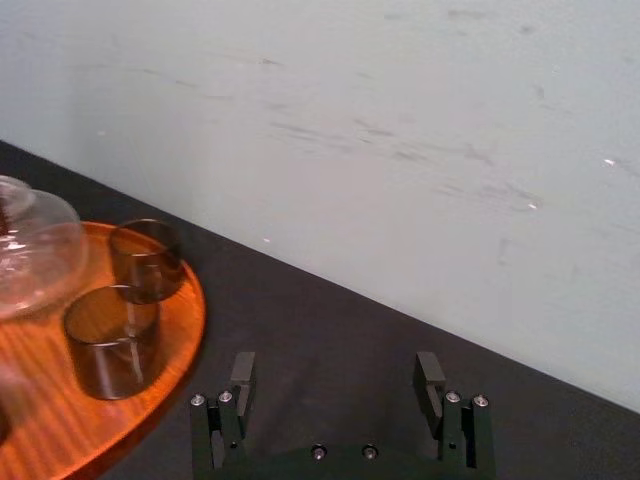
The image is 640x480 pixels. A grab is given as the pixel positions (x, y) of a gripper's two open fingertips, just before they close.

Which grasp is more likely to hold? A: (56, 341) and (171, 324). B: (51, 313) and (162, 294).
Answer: A

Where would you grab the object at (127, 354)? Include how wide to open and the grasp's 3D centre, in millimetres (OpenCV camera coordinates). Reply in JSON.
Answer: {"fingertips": [[50, 353], [175, 326]], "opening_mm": 88, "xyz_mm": [-160, 72, 305]}

